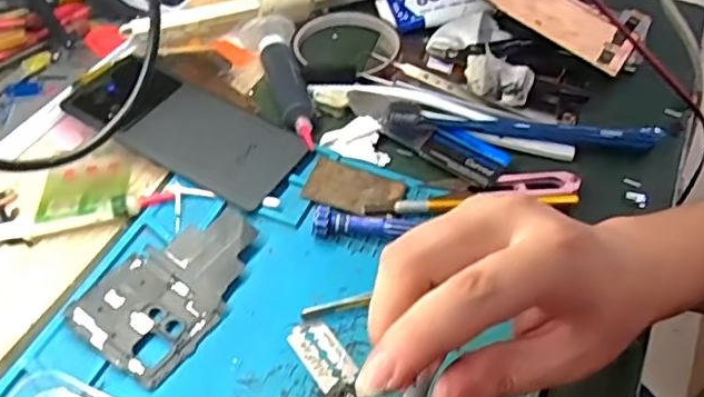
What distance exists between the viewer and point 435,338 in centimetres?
20.3

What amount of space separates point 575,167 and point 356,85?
162 mm

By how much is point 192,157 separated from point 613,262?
0.877 ft

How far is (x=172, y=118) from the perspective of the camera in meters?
0.438

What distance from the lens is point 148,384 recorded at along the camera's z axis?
32.6 cm

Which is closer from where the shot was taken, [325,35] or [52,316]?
[52,316]

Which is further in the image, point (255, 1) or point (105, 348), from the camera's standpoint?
point (255, 1)

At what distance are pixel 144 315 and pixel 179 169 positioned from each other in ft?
0.342

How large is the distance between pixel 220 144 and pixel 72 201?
9.7cm

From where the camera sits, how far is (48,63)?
1.621 feet

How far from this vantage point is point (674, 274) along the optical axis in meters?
0.281

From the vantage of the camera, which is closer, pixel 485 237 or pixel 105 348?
pixel 485 237

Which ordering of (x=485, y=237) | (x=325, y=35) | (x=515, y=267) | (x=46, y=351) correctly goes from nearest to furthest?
(x=515, y=267) < (x=485, y=237) < (x=46, y=351) < (x=325, y=35)

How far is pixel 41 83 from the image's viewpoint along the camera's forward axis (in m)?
0.479

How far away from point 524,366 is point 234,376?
15.8cm

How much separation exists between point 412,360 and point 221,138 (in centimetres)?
26.9

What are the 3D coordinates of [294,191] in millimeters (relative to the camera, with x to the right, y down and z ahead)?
(-36, -4, 411)

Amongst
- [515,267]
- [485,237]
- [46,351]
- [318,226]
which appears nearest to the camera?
[515,267]

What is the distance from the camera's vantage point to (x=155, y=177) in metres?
0.424

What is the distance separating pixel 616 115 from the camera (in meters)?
0.471

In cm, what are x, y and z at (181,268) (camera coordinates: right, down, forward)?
(-9.5, 3.9, 36.4)

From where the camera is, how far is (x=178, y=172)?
0.412 metres

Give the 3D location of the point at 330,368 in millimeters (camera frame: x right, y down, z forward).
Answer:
(-11, 88, 337)
